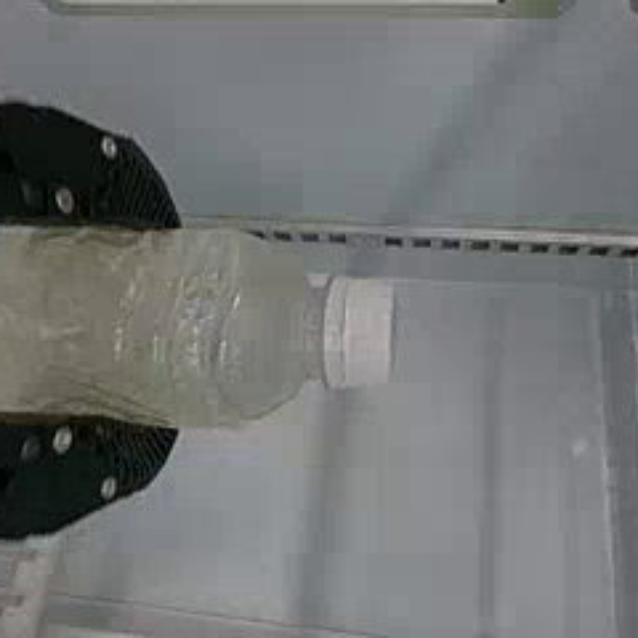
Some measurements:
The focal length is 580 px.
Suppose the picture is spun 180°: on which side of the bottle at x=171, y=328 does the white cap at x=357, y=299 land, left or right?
left

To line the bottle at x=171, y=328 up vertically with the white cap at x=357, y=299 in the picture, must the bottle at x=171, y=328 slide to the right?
yes

